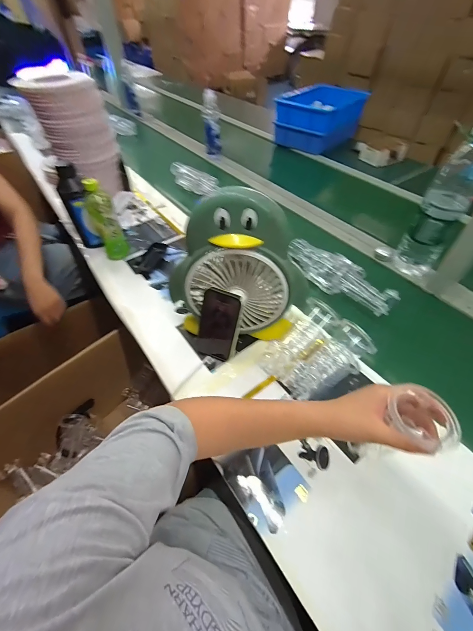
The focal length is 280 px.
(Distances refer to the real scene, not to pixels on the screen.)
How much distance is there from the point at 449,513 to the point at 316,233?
2.262ft

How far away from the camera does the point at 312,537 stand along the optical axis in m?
0.389

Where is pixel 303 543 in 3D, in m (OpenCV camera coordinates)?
(0.091, 0.312, 0.383)

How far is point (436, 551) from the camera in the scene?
1.206ft

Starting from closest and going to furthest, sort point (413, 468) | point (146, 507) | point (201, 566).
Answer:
point (146, 507), point (201, 566), point (413, 468)

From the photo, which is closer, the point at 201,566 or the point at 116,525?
the point at 116,525

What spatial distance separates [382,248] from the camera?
0.775 metres

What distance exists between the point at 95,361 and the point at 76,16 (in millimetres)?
2496

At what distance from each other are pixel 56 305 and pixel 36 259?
0.156m

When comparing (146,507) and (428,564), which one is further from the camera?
(428,564)

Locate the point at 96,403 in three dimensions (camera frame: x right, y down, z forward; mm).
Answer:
(-423, 267, 847)

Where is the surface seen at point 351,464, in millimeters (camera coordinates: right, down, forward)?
(181, 234, 440)

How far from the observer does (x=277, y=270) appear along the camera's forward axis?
47.6 cm

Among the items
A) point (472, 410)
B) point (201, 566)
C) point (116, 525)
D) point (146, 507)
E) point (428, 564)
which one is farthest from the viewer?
point (472, 410)

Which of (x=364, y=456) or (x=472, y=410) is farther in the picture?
(x=472, y=410)

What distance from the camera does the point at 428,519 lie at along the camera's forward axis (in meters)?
0.388

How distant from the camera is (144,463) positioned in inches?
11.61

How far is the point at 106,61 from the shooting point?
1628mm

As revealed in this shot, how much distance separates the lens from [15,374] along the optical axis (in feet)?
3.590

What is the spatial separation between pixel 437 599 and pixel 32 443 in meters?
0.850

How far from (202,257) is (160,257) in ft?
1.136

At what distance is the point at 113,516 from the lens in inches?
8.81

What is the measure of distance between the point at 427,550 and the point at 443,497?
0.247ft
